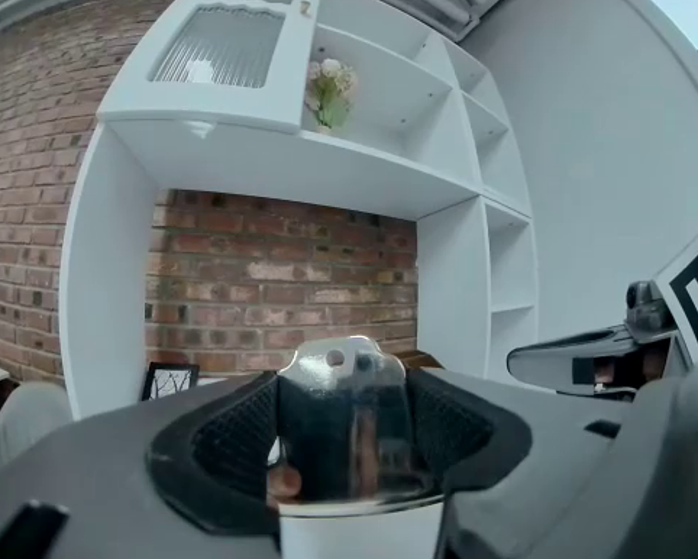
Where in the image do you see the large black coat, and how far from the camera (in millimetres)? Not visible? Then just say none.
none
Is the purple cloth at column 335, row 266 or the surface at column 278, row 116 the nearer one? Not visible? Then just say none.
none
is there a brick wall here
Yes
